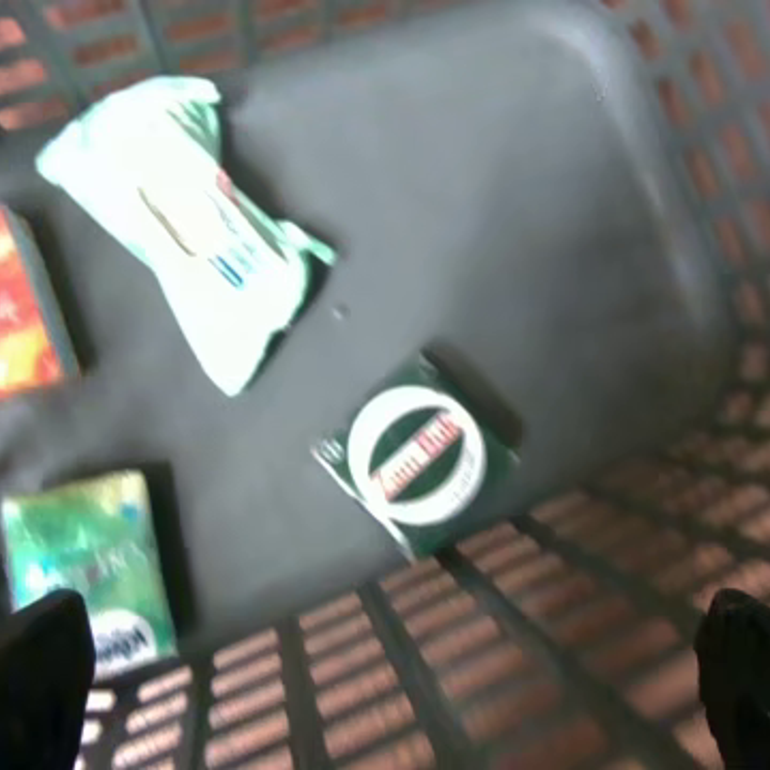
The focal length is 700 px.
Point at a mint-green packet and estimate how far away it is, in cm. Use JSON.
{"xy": [78, 527], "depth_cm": 25.9}
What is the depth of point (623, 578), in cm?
22.3
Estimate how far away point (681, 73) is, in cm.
31.5
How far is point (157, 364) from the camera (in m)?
0.301
